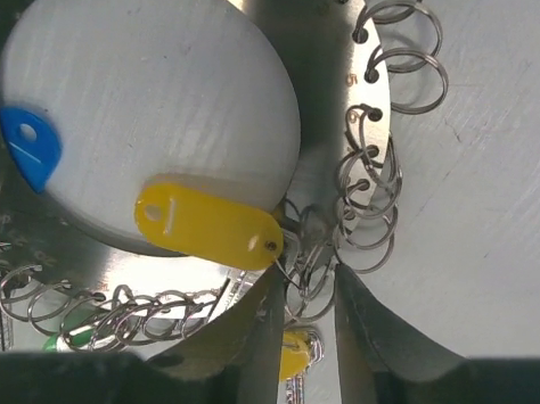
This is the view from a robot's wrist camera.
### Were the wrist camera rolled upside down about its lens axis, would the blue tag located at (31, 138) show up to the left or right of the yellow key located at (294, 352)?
right

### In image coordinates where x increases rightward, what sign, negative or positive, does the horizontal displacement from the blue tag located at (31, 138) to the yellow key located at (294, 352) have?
positive

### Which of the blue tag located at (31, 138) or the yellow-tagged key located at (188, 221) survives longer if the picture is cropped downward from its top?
the yellow-tagged key

